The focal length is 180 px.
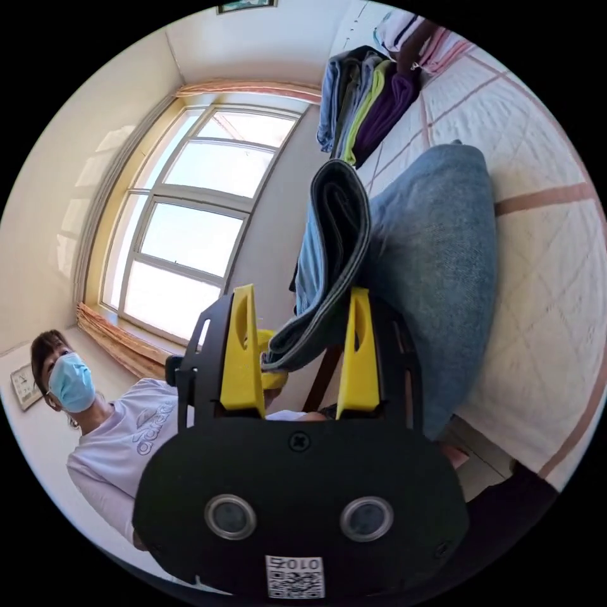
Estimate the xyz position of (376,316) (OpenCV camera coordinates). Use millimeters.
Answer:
(40, 4, 89)

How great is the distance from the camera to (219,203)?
125.8 centimetres

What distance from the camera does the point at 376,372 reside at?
2.69 inches

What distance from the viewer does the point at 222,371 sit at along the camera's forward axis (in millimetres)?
69

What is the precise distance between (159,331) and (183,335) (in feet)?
0.806

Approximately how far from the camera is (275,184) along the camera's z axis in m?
1.262

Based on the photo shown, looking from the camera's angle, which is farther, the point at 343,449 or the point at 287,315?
the point at 287,315

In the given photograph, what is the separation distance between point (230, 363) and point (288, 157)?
1786 millimetres

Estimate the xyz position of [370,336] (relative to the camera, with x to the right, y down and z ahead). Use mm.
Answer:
(33, 13, 81)

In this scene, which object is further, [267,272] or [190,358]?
[267,272]

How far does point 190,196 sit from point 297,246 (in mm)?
1099

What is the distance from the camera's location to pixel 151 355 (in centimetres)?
101.6

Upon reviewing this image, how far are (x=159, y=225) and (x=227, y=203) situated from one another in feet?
2.344

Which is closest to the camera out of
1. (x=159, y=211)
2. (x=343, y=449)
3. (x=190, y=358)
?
(x=343, y=449)

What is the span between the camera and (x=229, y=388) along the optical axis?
6.3 centimetres

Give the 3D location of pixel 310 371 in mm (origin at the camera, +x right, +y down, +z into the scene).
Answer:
(85, 594, 1642)

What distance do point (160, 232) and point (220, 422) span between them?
191.3 centimetres

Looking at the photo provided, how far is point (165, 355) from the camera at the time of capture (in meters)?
1.050

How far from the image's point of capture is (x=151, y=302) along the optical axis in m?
1.316

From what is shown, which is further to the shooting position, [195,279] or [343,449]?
[195,279]

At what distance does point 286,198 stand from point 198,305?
1.167 meters

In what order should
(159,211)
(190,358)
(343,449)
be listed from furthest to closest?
(159,211)
(190,358)
(343,449)

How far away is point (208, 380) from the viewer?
2.53 inches
